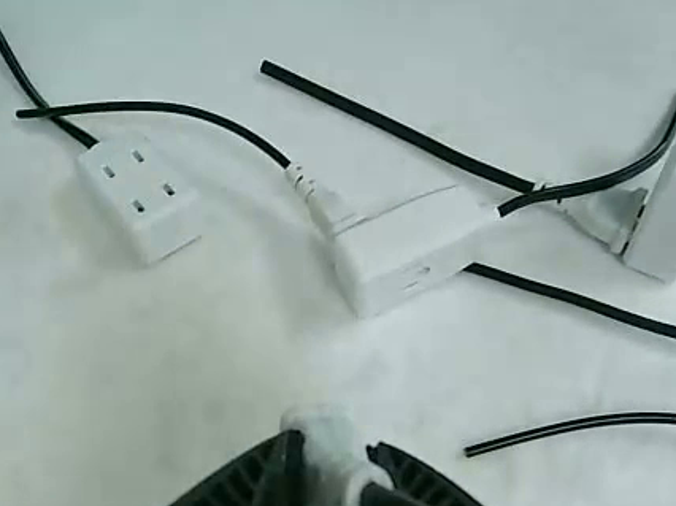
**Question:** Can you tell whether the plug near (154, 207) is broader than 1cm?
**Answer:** yes

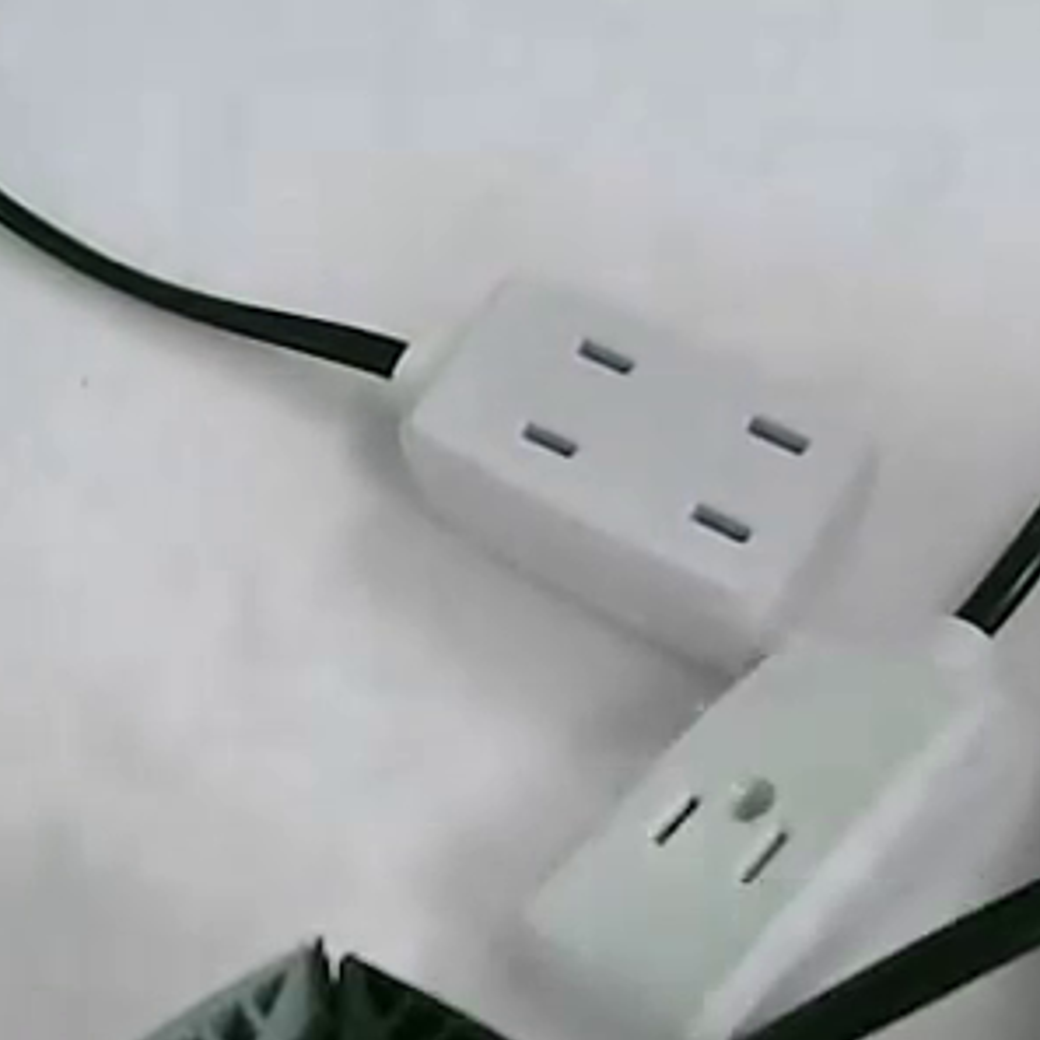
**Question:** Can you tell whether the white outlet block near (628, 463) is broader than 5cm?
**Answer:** no

